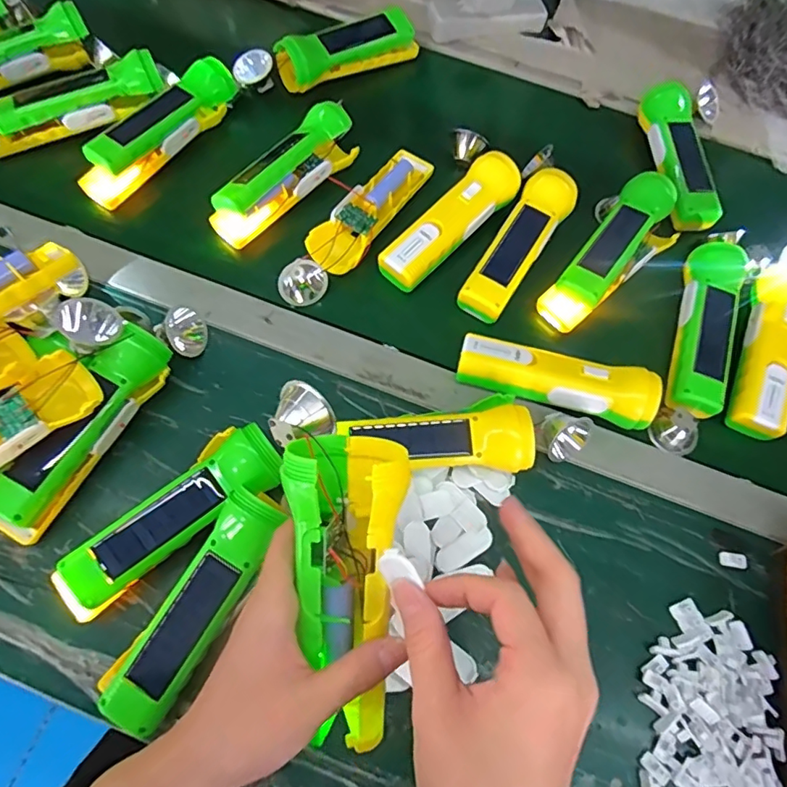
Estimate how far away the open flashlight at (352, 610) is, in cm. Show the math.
Opposite edges: (377, 437), (346, 745)
Real span: about 16.4 cm
Span in pixels = sqrt((377 - 346)^2 + (745 - 437)^2) = 310 px
Focal length: about 530 px
Depth = focal length * real span / span in pixels = 530 * 16.4 / 310 = 28.0 cm
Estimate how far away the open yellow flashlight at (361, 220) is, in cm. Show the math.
Opposite edges: (415, 155), (318, 265)
Real span: about 14.4 cm
Span in pixels = sqrt((415 - 318)^2 + (265 - 155)^2) = 147 px
Depth = focal length * real span / span in pixels = 530 * 14.4 / 147 = 51.9 cm
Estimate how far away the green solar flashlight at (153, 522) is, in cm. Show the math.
Opposite edges: (60, 598), (272, 443)
Real span: about 19.4 cm
Span in pixels = sqrt((272 - 60)^2 + (598 - 443)^2) = 263 px
Depth = focal length * real span / span in pixels = 530 * 19.4 / 263 = 39.1 cm
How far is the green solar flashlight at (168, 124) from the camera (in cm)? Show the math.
Opposite edges: (83, 192), (229, 71)
Real span: about 19.2 cm
Span in pixels = sqrt((229 - 83)^2 + (192 - 71)^2) = 190 px
Depth = focal length * real span / span in pixels = 530 * 19.2 / 190 = 53.6 cm
